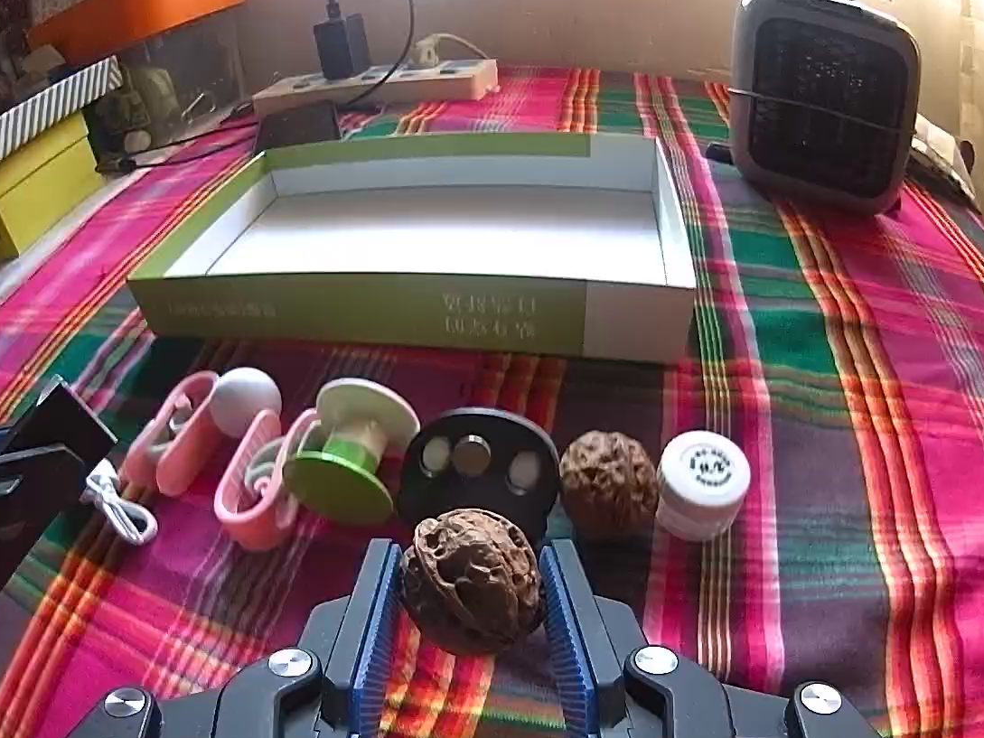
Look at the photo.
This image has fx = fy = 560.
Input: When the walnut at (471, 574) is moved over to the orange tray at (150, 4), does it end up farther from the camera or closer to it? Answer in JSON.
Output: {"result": "farther"}
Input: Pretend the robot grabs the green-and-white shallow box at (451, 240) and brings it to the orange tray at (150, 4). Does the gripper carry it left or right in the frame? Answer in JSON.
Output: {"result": "left"}
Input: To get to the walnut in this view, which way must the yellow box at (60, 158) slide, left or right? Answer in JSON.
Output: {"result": "right"}
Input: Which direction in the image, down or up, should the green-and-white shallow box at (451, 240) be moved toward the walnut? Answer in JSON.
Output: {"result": "down"}
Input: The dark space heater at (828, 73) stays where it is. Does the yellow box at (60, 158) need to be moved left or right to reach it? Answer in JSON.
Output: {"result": "right"}
